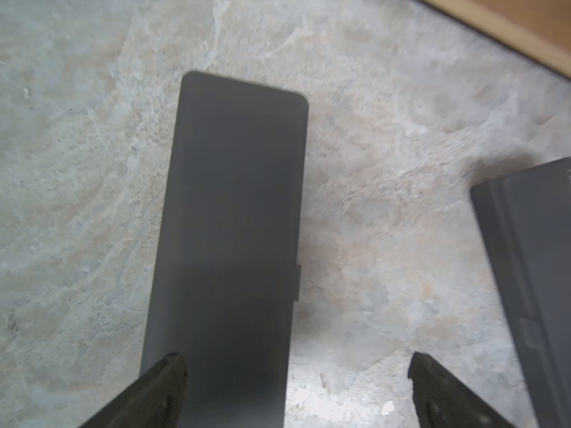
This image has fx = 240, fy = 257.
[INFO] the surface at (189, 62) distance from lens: 15.7 cm
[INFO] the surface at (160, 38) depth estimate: 15.7 cm
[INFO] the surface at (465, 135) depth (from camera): 17.6 cm
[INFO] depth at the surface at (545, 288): 14.1 cm
